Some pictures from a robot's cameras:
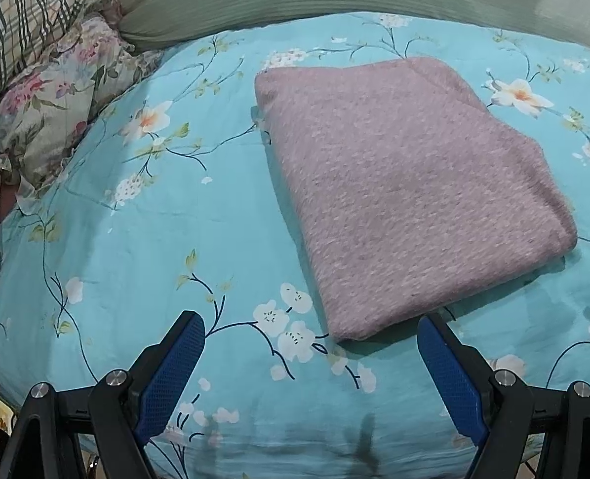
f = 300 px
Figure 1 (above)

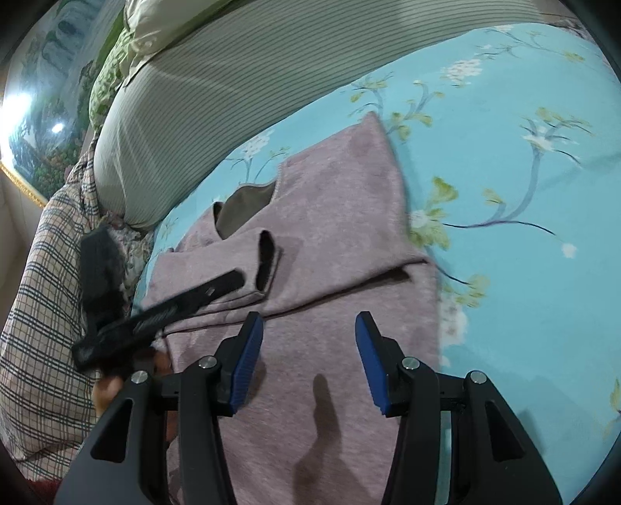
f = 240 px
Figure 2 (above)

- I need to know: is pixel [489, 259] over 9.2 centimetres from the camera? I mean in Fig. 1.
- yes
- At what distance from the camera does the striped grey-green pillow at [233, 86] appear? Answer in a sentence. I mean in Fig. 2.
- The striped grey-green pillow at [233, 86] is at a depth of 36.4 centimetres.
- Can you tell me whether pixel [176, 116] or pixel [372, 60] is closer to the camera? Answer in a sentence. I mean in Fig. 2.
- Of the two, pixel [176, 116] and pixel [372, 60], the one nearest the camera is pixel [372, 60].
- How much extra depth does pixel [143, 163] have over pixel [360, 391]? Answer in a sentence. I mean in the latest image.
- From the viewpoint, pixel [143, 163] is farther than pixel [360, 391] by approximately 33.1 centimetres.
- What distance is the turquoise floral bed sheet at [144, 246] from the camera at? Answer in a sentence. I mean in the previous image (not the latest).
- The camera sees the turquoise floral bed sheet at [144, 246] at a depth of 26.7 centimetres.
